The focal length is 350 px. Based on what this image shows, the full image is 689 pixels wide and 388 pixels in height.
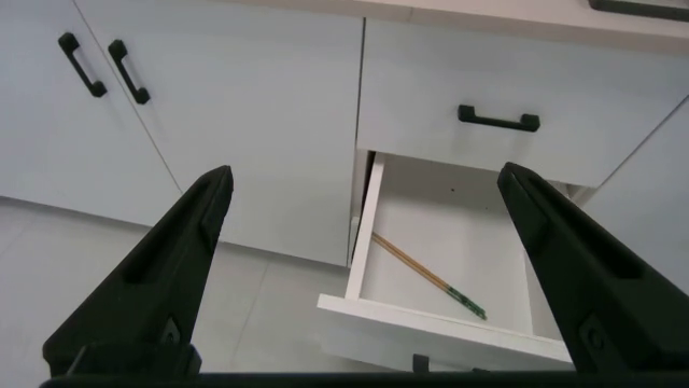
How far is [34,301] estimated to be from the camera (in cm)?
86.3

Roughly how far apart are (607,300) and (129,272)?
0.108 meters

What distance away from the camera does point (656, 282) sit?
0.077 m

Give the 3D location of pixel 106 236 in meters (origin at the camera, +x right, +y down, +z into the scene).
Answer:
(-0.654, 0.106, 0.965)

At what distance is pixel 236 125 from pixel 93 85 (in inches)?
8.92

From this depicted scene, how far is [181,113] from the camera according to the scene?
0.553m

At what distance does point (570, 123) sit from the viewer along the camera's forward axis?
1.404 ft

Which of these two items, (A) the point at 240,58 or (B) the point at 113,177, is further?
(B) the point at 113,177

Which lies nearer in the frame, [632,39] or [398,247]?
[632,39]

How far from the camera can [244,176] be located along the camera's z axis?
64.3cm

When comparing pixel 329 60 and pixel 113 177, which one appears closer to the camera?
pixel 329 60

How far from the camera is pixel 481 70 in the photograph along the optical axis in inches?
15.63

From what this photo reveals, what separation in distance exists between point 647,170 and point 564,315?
1.663 ft

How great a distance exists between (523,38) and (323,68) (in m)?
0.224

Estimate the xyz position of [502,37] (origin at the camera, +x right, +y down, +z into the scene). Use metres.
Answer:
(0.166, -0.167, 0.363)

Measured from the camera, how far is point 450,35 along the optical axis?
0.373 meters

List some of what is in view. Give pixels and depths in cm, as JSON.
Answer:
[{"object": "chopsticks", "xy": [432, 277], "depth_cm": 57.8}, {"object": "drawer", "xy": [441, 322], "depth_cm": 37.2}]

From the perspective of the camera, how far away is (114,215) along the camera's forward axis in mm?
900
